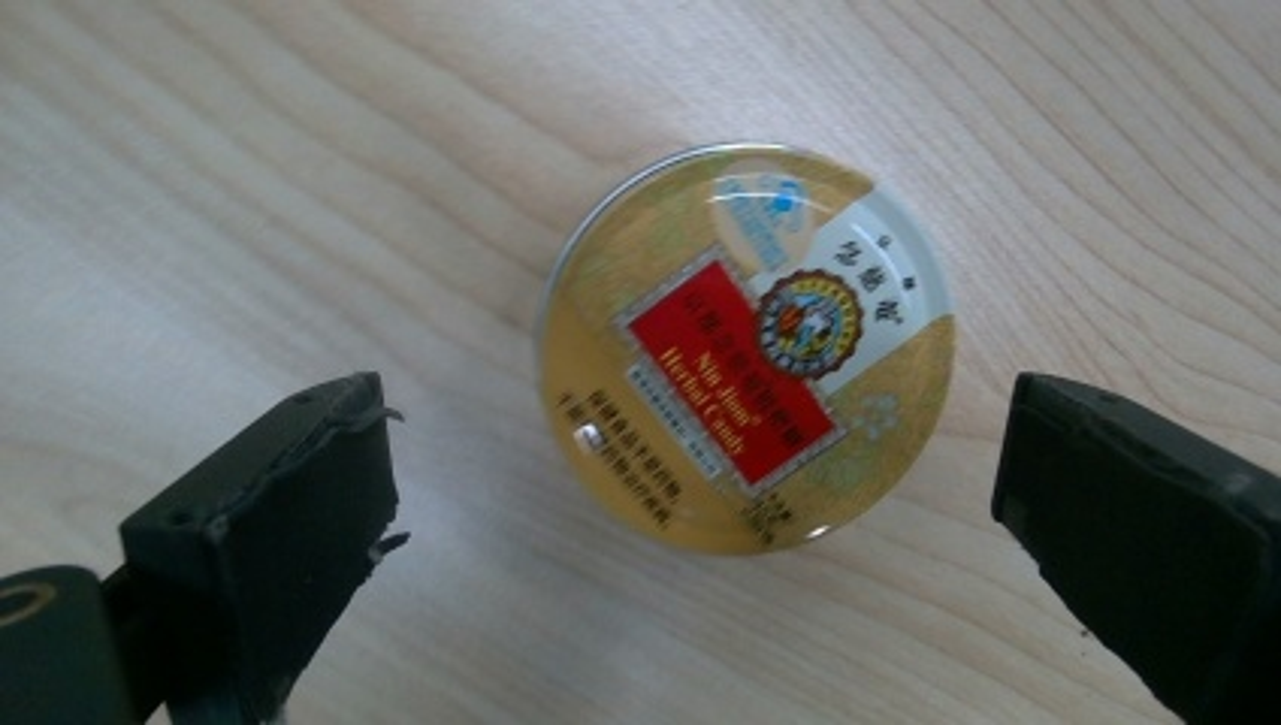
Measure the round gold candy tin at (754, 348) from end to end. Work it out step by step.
Actual size ≈ 6.8 cm
Edges: (542, 348), (953, 348)
Size in the image = 953 − 542 = 411 px
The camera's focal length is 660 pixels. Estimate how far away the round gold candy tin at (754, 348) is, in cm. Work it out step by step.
Distance from the camera = focal length × actual size / size in the image = 660 × 6.8 / 411 = 10.9 cm
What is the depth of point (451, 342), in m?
0.125
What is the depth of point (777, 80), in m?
0.117
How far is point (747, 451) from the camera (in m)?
0.111
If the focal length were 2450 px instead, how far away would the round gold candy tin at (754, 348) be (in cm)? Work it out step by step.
Distance from the camera = focal length × actual size / size in the image = 2450 × 6.8 / 411 = 40.5 cm
